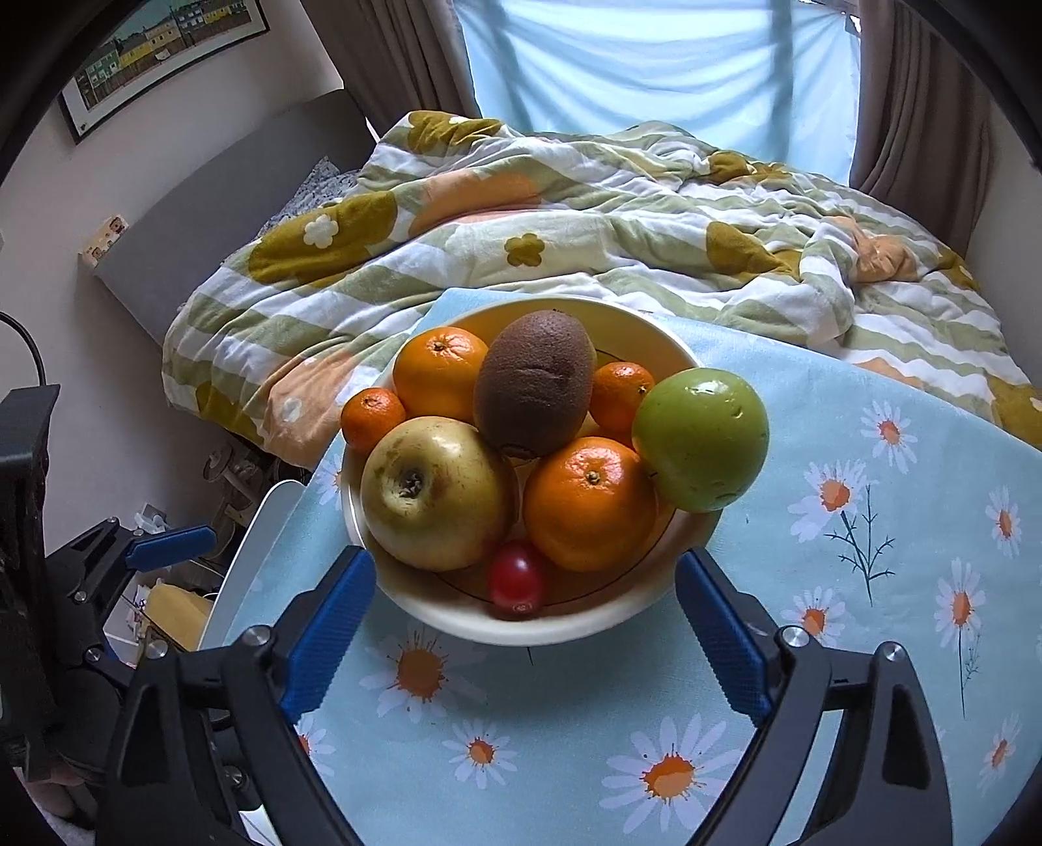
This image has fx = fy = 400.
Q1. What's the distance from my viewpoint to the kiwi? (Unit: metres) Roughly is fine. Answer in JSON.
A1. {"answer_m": 0.15}

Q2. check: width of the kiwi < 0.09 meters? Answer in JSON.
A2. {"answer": true}

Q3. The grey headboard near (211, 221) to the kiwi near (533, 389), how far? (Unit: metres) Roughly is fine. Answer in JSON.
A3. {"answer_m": 1.19}

